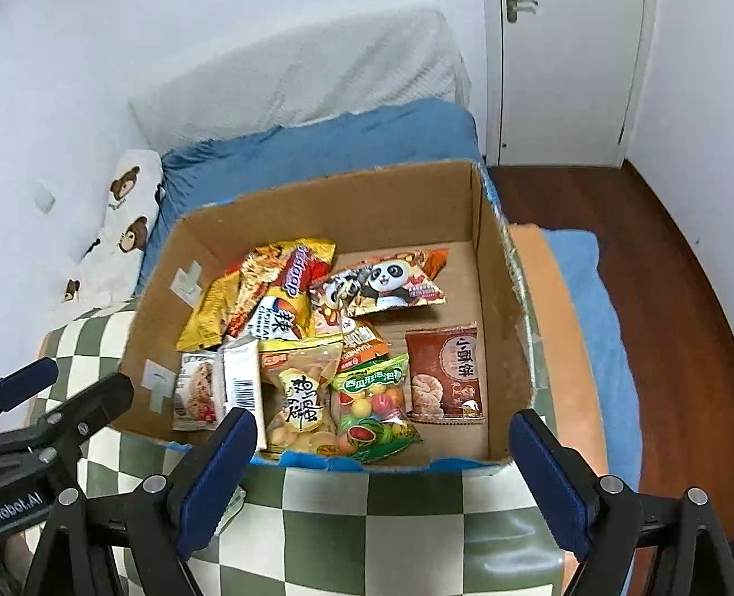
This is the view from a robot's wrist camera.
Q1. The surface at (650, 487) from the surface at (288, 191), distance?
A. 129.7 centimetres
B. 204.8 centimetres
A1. A

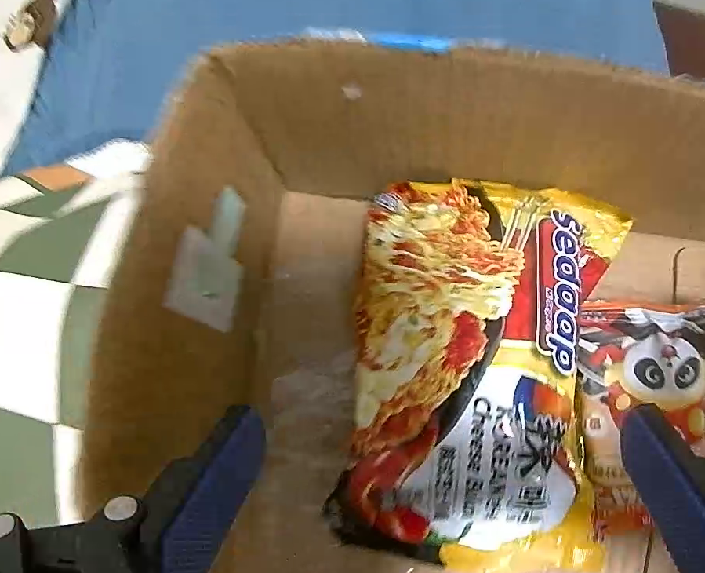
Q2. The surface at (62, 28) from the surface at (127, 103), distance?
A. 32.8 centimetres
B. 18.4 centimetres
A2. A

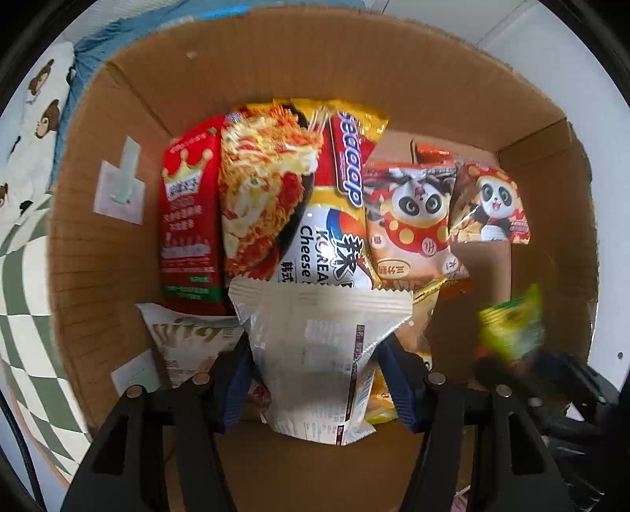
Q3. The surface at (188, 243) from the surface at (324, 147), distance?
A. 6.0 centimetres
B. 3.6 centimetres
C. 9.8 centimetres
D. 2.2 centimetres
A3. C

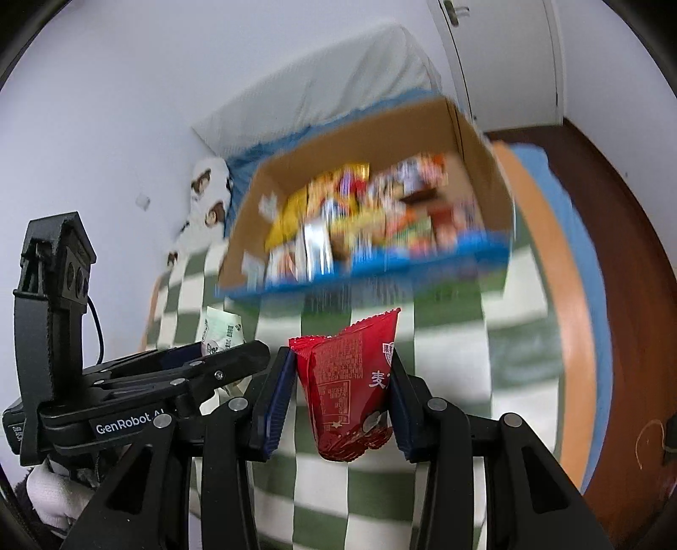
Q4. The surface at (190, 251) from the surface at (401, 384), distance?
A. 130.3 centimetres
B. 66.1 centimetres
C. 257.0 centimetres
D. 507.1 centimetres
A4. A

